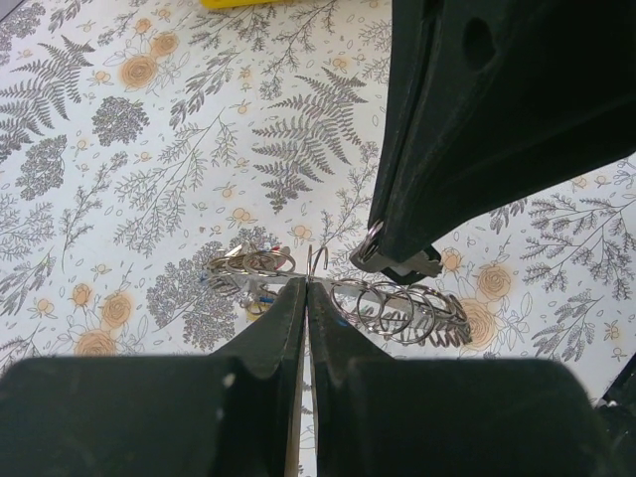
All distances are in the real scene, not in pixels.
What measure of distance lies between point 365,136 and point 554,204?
17.6 cm

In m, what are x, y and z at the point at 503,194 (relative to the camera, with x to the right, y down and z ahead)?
(0.058, -0.014, 0.117)

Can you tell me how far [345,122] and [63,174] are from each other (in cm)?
28.8

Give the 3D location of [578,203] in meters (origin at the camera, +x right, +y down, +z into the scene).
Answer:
(0.233, -0.034, 0.334)

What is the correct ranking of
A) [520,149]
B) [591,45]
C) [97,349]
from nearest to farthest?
[591,45] < [520,149] < [97,349]

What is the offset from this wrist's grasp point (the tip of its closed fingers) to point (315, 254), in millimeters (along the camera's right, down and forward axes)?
(6, -7, 196)

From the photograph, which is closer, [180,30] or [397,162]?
[397,162]

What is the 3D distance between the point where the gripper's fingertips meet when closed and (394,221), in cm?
4.6

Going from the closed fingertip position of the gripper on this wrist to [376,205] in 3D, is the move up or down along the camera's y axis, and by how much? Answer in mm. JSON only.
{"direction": "up", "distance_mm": 30}

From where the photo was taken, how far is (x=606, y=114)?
96 millimetres

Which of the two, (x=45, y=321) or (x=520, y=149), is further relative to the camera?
(x=45, y=321)

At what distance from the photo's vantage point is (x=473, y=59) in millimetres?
75

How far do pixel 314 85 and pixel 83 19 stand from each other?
28.2 centimetres

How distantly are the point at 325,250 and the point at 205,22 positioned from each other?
285 mm

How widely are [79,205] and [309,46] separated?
0.918 feet

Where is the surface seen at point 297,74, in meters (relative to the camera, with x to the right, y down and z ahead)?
(-0.013, -0.169, 0.391)

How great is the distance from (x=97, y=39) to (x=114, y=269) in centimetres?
26.4

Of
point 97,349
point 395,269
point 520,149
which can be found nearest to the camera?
point 520,149

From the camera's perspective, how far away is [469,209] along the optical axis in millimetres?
121

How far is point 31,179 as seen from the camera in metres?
0.393

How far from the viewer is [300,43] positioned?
0.399 m

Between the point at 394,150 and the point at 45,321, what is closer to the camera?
the point at 394,150

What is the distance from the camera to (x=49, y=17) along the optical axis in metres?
0.441

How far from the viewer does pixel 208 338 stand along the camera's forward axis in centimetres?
33.8

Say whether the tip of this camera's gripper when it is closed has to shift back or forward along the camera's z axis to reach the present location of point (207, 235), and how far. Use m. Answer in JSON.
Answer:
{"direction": "forward", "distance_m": 0.211}

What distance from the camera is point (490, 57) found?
0.072 metres

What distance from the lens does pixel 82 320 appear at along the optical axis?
1.157ft
